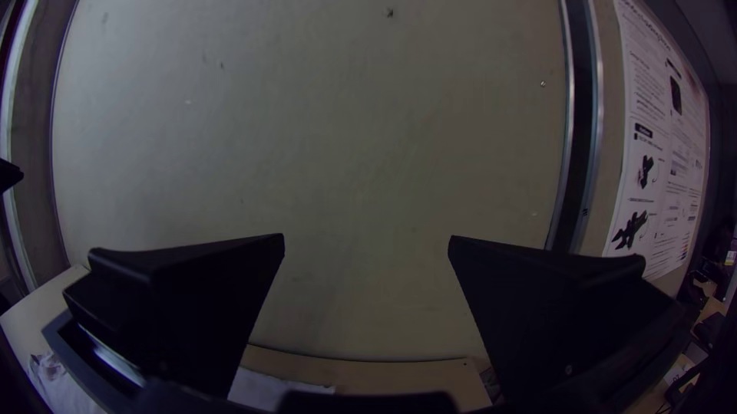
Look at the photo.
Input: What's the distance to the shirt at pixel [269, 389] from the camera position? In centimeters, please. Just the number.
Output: 33.5
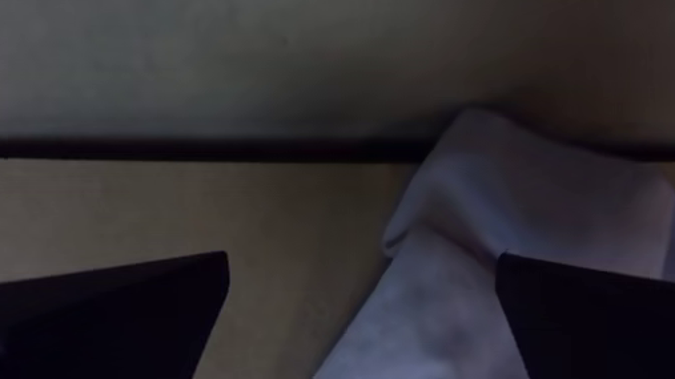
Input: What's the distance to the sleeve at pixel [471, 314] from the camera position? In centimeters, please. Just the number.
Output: 15.3
